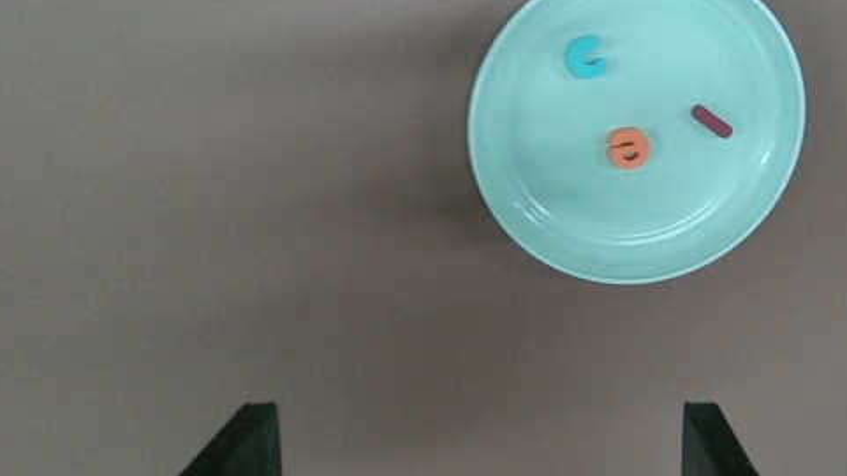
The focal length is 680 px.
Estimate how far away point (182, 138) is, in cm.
40.0
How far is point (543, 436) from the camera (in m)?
0.483
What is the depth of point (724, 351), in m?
0.476
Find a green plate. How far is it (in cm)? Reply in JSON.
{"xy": [680, 41], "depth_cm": 40.2}
